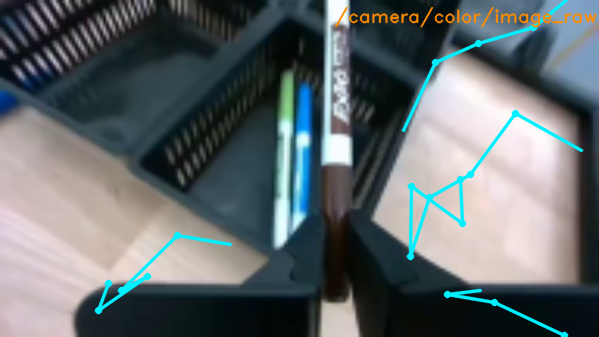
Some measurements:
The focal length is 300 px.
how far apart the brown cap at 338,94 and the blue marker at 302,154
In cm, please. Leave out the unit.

8.4

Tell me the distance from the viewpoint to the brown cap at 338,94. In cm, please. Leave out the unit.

12.1

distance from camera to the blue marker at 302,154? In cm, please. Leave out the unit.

20.1

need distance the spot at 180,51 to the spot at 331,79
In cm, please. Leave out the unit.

18.2

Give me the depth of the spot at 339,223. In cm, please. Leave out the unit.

10.2

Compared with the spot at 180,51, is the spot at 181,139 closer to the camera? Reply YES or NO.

YES

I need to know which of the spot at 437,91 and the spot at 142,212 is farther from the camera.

spot at 437,91

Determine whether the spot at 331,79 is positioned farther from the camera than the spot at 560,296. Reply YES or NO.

YES

